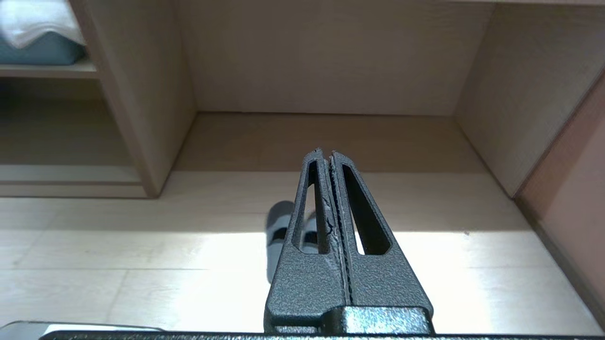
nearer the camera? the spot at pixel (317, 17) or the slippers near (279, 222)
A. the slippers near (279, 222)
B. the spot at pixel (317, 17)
A.
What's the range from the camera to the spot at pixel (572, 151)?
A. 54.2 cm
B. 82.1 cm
B.
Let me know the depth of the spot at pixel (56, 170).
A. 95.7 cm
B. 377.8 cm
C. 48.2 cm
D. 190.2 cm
A.
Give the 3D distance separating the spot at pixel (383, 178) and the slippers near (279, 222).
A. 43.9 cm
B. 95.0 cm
A.
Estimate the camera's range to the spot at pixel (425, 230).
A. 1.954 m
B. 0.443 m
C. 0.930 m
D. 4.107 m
C.
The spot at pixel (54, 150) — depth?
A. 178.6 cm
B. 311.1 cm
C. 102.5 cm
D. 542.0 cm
C.
